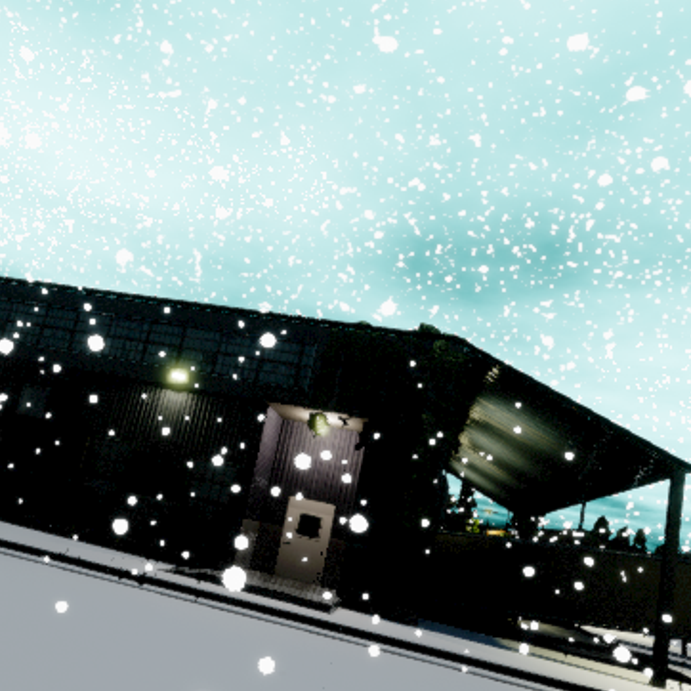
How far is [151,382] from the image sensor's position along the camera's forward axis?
18496mm

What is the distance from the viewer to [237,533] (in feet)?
54.9

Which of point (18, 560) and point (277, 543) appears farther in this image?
point (277, 543)

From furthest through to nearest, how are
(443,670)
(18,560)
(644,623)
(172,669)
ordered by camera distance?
(644,623)
(18,560)
(443,670)
(172,669)

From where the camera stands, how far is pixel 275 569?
60.3ft

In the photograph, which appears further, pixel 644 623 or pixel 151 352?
pixel 644 623

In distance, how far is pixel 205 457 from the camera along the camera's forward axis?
17.6 meters

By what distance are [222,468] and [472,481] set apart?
76.7 ft

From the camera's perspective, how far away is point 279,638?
35.9 feet

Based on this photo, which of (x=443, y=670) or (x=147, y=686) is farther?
(x=443, y=670)

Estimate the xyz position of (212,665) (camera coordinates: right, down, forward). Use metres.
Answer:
(-1.85, 4.44, 7.90)

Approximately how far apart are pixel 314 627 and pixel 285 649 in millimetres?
2838

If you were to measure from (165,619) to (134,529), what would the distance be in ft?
24.8

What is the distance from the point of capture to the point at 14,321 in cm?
1990

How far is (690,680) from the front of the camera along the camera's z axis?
63.0 feet

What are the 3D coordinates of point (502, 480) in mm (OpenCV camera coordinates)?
(7720, 6936, 31283)

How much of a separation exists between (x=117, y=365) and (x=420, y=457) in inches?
388

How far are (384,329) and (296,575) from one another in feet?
26.2

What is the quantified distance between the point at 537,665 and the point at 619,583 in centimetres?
1090

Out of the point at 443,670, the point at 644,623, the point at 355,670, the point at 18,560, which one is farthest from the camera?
the point at 644,623

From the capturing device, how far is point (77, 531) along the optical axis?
1718 cm

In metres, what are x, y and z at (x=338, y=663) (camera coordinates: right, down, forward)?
(-0.14, 5.47, 10.01)

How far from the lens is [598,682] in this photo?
13.2 metres
